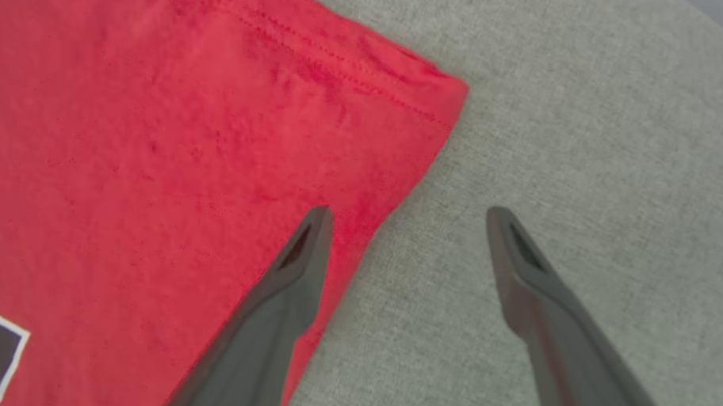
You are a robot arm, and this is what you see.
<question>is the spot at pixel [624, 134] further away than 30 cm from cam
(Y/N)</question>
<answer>N</answer>
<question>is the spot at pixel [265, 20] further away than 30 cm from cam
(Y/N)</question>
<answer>N</answer>
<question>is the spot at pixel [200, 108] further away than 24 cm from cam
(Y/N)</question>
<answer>N</answer>
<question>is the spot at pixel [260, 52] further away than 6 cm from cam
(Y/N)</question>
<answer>Y</answer>
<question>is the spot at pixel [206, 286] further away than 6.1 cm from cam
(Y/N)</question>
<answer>Y</answer>
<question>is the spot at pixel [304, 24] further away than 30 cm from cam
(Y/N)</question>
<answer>N</answer>
